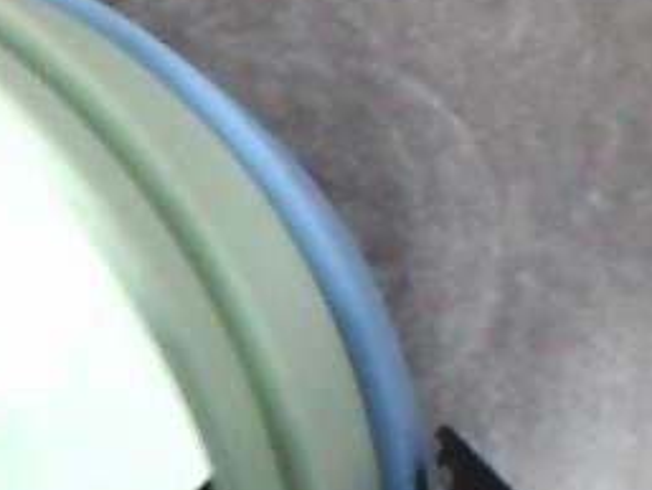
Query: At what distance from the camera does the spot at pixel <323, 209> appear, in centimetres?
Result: approximately 13.5 centimetres
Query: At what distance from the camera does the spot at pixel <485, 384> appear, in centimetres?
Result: approximately 16.8 centimetres
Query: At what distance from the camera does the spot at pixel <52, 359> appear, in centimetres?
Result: approximately 15.6 centimetres
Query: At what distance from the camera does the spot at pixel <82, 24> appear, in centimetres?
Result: approximately 12.1 centimetres
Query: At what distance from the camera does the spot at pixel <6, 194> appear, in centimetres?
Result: approximately 14.9 centimetres
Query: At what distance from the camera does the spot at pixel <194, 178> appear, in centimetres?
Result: approximately 10.5 centimetres
